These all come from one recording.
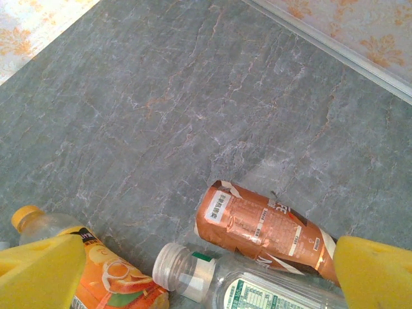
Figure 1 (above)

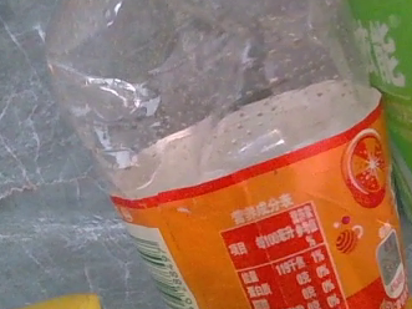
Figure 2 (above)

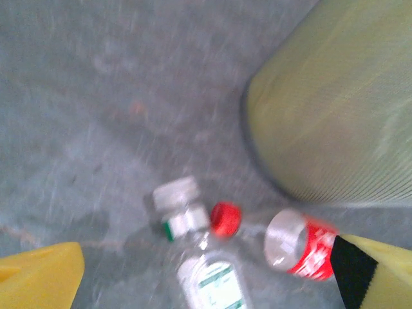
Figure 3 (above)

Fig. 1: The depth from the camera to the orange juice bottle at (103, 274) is 9.1 inches.
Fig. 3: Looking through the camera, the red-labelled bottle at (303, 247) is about 9.1 inches away.
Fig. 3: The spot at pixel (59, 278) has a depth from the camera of 3.2 inches.
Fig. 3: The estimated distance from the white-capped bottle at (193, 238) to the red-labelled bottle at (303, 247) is 4.0 inches.
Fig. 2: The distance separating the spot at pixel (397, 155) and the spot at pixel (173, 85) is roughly 1.8 inches.
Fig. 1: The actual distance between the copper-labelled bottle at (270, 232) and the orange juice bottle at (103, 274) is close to 6.2 inches.
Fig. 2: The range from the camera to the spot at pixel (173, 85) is 3.4 inches.
